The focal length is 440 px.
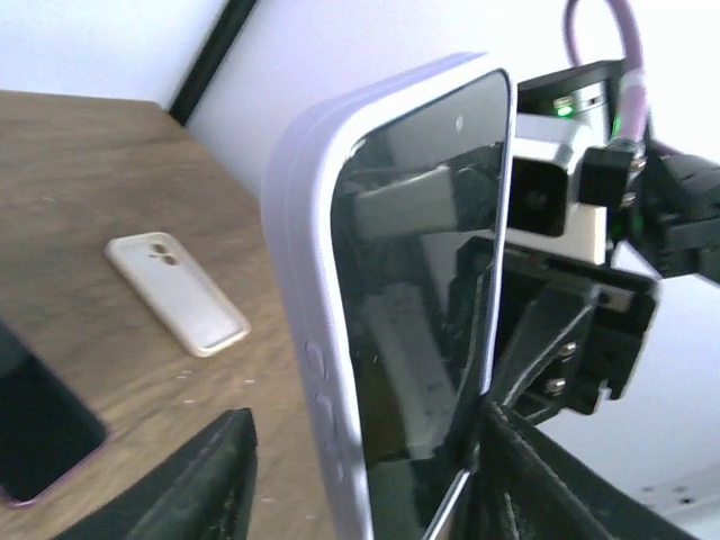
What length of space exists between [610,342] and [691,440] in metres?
0.621

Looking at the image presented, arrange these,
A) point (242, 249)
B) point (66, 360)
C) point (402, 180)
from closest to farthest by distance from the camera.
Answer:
point (402, 180), point (66, 360), point (242, 249)

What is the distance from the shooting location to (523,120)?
6.63 inches

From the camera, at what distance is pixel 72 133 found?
0.523 meters

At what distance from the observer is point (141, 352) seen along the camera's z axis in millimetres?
382

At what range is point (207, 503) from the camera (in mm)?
72

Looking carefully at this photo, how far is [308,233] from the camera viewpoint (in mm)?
65

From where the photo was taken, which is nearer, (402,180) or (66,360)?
(402,180)

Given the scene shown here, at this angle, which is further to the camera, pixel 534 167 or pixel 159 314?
pixel 159 314

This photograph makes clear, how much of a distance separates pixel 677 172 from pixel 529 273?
5.54 inches

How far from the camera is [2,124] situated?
0.460 m

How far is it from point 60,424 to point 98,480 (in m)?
0.046

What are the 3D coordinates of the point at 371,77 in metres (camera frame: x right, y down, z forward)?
(0.011, -0.292, 0.652)

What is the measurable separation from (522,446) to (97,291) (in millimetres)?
420

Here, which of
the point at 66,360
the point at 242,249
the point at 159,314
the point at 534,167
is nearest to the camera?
the point at 534,167

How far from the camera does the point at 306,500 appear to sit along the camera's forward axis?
15.25 inches

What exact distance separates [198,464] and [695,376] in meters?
0.747

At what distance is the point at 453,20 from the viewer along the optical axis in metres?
0.598

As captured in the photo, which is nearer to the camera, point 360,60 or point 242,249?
point 242,249

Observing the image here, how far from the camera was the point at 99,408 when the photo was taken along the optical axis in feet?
1.072

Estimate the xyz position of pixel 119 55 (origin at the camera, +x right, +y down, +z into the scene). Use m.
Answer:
(-0.334, -0.297, 0.594)

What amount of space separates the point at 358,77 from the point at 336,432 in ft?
2.158

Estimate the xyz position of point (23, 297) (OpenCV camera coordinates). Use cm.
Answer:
(-27.2, 1.9, 34.7)
